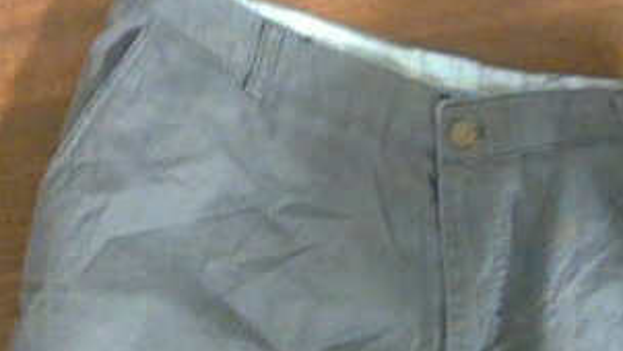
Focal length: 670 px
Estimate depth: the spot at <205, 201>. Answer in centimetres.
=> About 34.4cm
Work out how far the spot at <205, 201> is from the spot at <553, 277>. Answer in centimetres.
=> About 20.6cm
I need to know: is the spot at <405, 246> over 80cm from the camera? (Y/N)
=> N
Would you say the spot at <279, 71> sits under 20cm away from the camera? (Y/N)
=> N
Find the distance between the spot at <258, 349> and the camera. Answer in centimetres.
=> About 34.3cm
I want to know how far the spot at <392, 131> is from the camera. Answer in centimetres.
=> About 39.8cm
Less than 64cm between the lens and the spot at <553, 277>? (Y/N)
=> Y
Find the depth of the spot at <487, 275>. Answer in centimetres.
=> About 38.9cm
